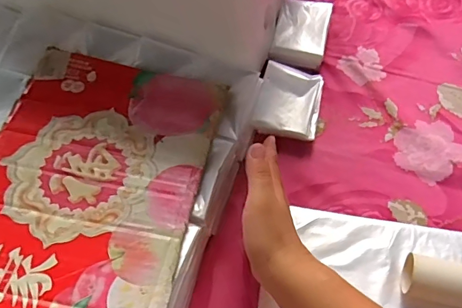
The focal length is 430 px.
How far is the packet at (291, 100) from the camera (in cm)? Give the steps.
Edges: (290, 66), (278, 136)
Physical span ≈ 8.0 cm
Span in the image = sqrt((290 - 278)^2 + (136 - 66)^2) = 71 px
Distance = focal length * physical span / span in the image = 430 * 8.0 / 71 = 48.5 cm
